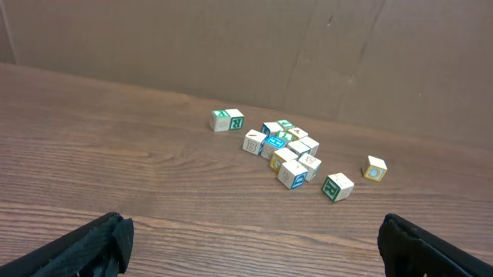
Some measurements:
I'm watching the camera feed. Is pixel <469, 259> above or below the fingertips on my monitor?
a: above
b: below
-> b
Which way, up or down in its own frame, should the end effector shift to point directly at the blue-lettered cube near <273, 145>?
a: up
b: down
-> b
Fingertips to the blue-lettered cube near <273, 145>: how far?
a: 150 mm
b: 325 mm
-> b
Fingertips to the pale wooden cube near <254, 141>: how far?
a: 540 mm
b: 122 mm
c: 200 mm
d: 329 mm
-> d
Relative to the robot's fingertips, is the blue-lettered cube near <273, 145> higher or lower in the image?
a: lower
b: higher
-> b
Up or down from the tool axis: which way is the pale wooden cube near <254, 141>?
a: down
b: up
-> a
